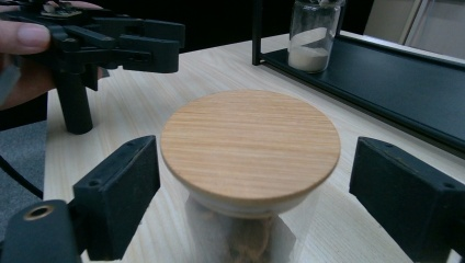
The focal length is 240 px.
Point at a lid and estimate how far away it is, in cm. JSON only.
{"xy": [249, 145], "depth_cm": 8.5}
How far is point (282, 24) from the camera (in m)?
1.089
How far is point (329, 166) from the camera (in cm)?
7.6
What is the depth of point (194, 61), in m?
0.400
